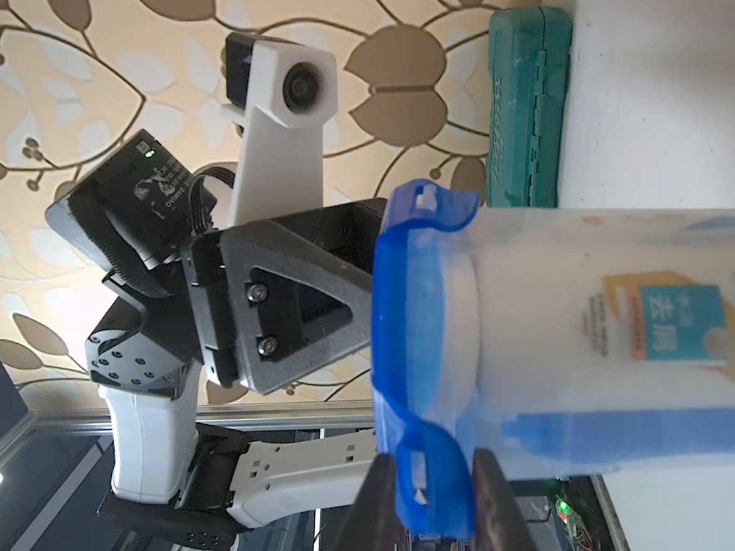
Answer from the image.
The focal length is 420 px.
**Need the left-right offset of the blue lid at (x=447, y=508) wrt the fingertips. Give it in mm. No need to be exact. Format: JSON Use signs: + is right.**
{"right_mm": 4}

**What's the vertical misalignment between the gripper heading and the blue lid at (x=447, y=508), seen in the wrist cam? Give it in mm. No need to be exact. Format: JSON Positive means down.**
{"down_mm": 8}

